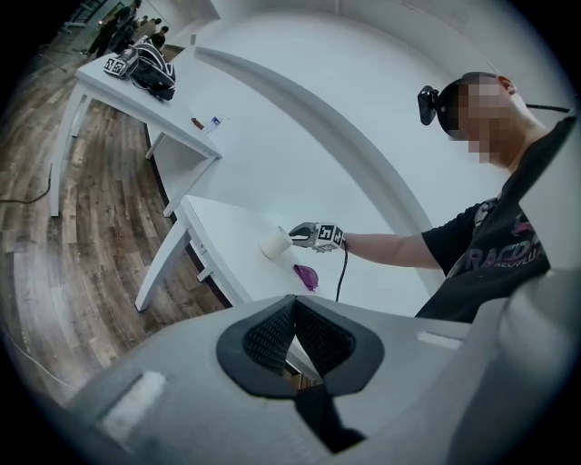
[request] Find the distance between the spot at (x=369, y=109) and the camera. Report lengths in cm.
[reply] 58.6 centimeters
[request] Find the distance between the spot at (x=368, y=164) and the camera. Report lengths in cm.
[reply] 74.1 centimeters
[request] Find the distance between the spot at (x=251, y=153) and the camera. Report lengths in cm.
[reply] 85.4 centimeters
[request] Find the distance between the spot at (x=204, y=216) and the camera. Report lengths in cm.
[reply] 30.2 centimeters
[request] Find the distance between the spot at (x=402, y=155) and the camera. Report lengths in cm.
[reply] 57.0 centimeters
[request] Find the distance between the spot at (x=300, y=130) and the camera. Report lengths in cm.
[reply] 80.1 centimeters
